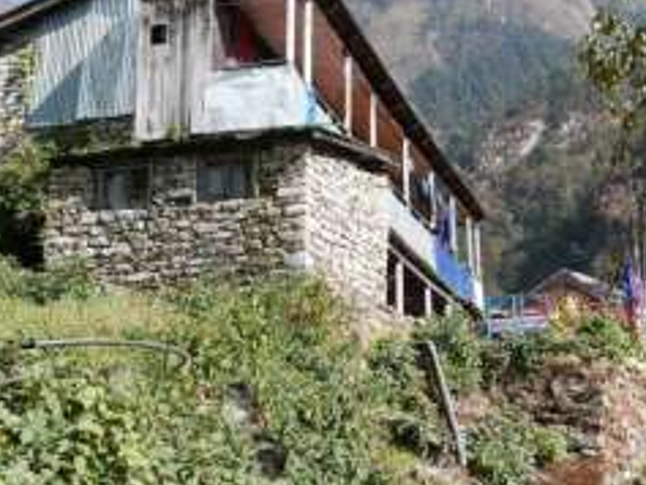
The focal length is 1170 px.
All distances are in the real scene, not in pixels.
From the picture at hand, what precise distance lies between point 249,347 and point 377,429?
1642 millimetres

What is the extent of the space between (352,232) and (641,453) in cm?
625

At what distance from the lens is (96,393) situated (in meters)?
6.47

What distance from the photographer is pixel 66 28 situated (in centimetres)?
2299

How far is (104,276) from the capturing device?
19.8 m

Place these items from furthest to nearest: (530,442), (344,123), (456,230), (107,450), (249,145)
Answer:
(456,230) → (344,123) → (249,145) → (530,442) → (107,450)

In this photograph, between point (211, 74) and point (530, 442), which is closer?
point (530, 442)

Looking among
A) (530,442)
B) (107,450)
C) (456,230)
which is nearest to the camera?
(107,450)

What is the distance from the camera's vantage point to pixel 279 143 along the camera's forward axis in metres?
19.5

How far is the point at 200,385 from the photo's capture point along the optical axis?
907cm

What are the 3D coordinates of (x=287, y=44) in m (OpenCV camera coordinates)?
(-0.61, -3.46, 20.38)

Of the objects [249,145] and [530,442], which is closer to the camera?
[530,442]

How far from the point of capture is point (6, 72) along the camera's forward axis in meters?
23.1

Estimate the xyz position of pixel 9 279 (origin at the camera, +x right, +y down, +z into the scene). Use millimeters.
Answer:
(-4494, 517, 17205)

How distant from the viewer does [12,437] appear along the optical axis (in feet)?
19.6

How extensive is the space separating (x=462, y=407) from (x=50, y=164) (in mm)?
9148

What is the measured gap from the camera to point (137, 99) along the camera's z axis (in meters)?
21.1

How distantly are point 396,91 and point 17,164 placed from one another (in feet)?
28.9

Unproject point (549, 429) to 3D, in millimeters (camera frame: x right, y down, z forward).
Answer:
(3160, 2601, 16234)

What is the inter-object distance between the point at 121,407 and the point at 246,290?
1058cm

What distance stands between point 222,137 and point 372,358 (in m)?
5.56

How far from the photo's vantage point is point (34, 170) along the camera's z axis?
20990 millimetres

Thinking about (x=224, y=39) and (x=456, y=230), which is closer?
(x=224, y=39)
